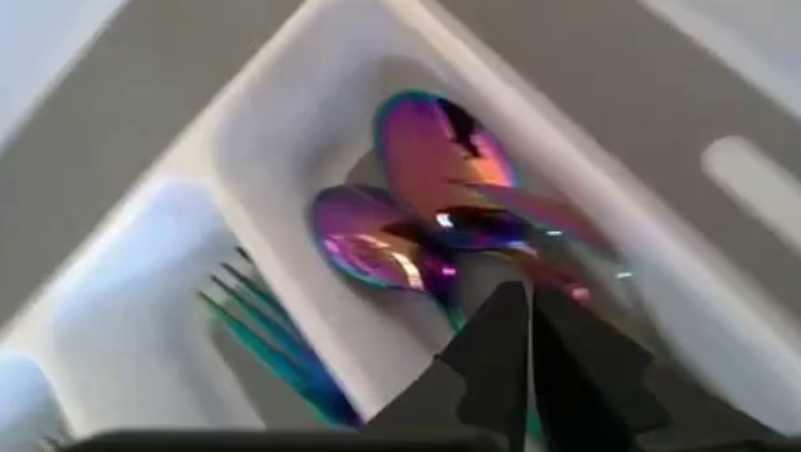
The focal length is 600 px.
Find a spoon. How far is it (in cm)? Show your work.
Position in the image: (376, 243)
Edges: (312, 204), (455, 277)
Size in pixels = √((455 − 312)² + (277 − 204)²) = 161 px
True size ≈ 3.5 cm
Depth = focal length × true size ÷ size in pixels = 600 × 3.5 ÷ 161 = 13.0 cm
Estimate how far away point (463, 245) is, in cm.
12.6
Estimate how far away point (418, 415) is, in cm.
6.1
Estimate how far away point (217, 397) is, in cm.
15.1
